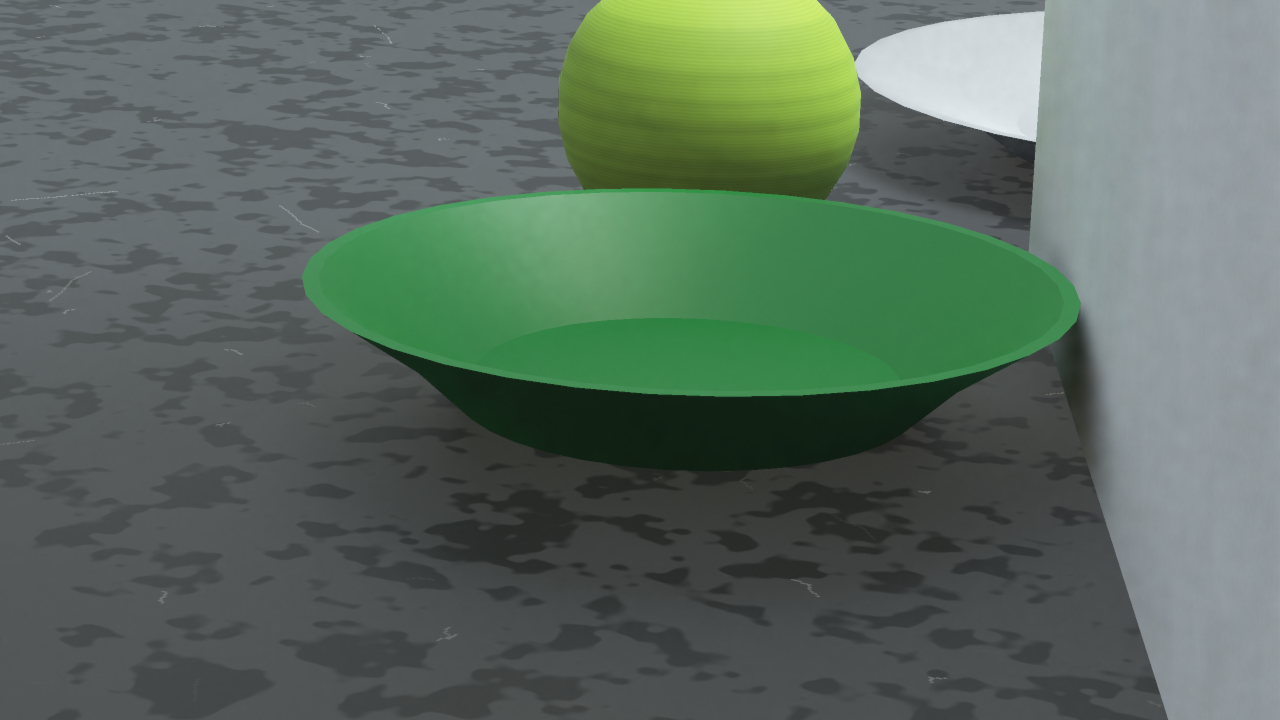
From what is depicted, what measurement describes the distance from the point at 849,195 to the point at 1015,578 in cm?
25.2

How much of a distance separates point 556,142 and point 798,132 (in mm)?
132

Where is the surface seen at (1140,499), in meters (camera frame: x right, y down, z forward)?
(0.077, 0.021, 0.510)

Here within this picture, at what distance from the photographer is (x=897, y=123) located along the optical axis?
84.2 centimetres

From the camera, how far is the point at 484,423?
0.586 metres

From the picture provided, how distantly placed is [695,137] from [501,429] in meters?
0.124

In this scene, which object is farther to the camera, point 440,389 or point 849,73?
point 849,73

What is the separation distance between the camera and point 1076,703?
476mm

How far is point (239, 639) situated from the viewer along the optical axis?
1.609 ft

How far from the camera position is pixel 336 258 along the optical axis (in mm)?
616

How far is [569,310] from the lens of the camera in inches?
25.39

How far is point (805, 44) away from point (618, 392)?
0.564ft

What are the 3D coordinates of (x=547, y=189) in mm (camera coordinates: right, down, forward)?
(-21, -39, 763)

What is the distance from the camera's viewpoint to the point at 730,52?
684mm

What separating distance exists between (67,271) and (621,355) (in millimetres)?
130

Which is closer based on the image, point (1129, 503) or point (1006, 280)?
point (1129, 503)

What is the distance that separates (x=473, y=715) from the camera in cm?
46.5

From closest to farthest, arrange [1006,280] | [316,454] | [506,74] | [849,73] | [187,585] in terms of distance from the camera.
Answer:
[187,585] → [316,454] → [1006,280] → [849,73] → [506,74]

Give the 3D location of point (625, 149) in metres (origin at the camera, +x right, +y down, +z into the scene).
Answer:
(-0.003, -0.044, 0.690)

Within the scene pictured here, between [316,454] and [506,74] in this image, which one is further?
[506,74]

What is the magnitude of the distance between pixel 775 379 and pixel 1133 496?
4.24 inches

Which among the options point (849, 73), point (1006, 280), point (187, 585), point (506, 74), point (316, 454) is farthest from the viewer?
point (506, 74)

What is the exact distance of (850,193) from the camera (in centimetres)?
76.9
